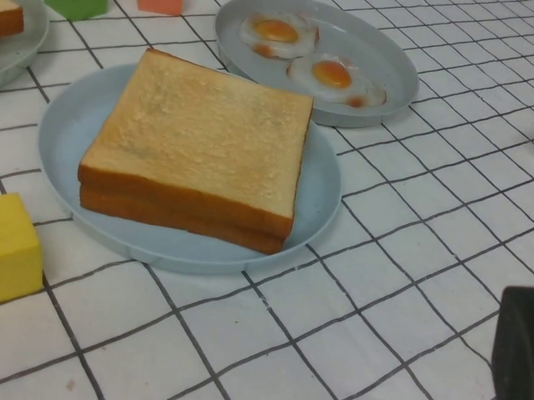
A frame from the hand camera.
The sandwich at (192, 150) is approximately 0.120 meters in width.
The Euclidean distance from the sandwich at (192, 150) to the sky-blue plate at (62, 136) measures 0.090 meters.
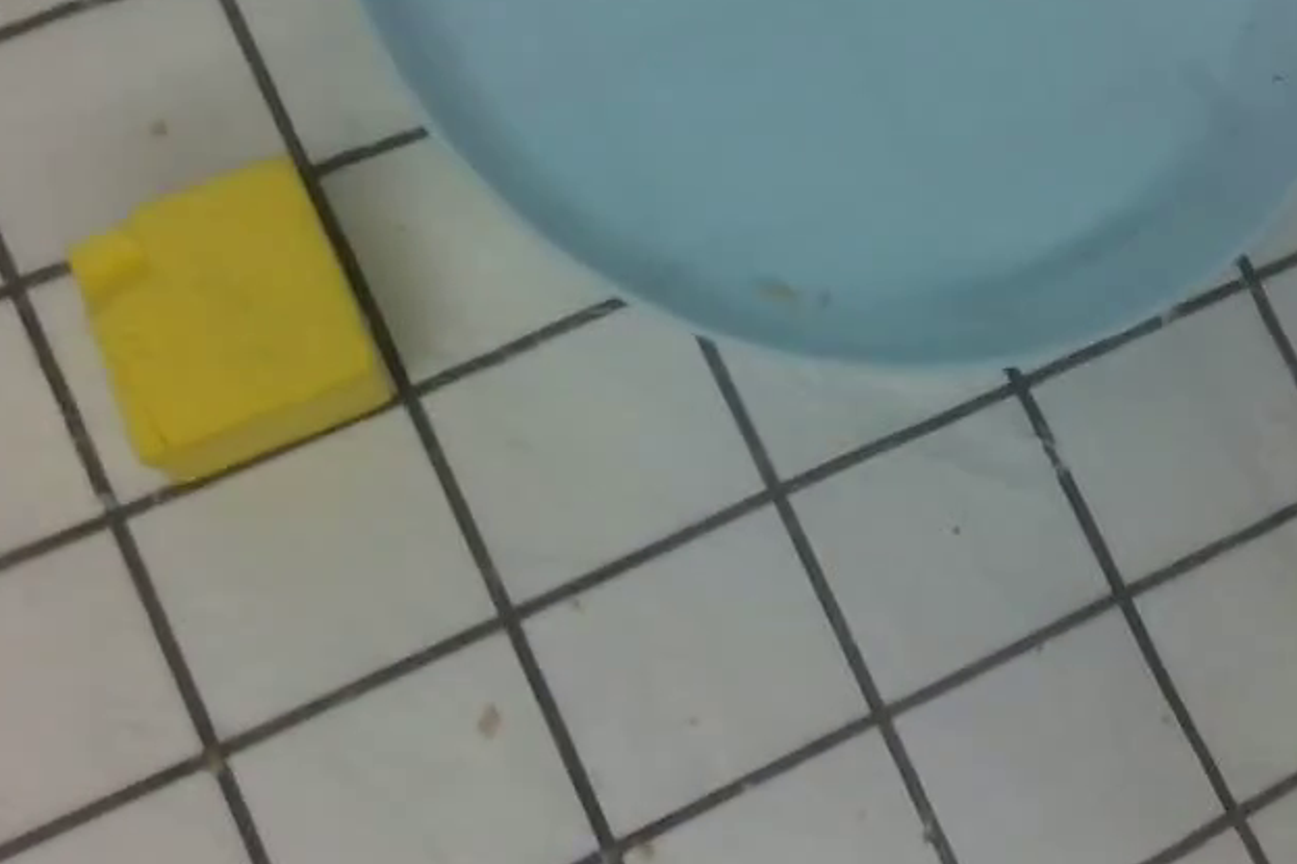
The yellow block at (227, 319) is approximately 0.036 meters in width.
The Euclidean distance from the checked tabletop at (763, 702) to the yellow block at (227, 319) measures 0.107 meters.
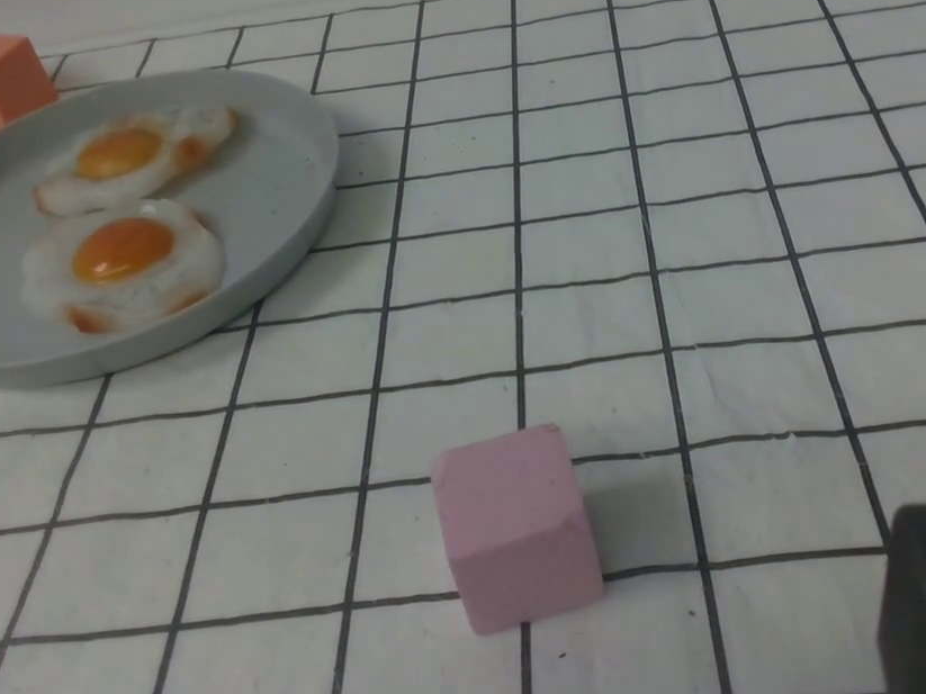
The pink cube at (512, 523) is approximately 0.035 meters in width.
